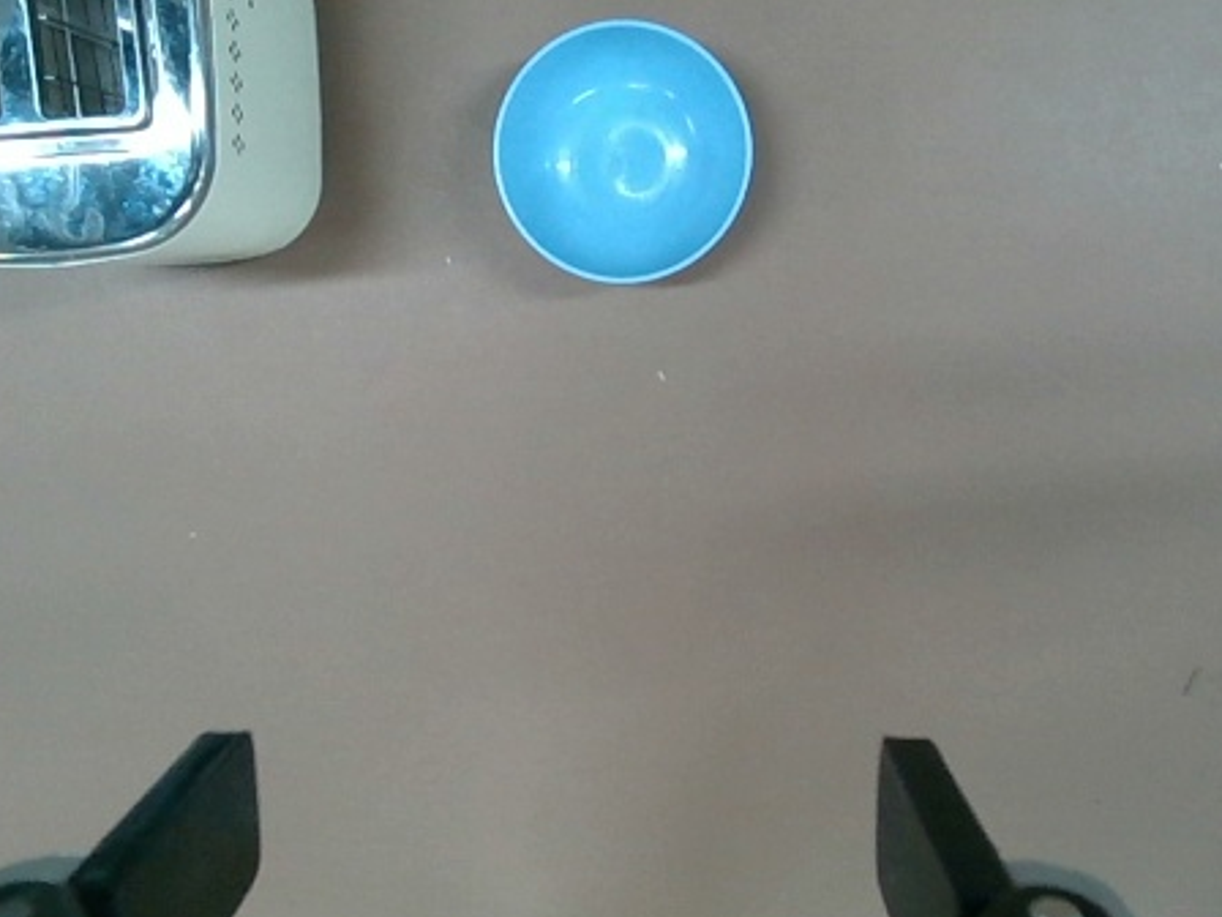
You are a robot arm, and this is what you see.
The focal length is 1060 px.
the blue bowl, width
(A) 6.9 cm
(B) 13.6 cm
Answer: (B) 13.6 cm
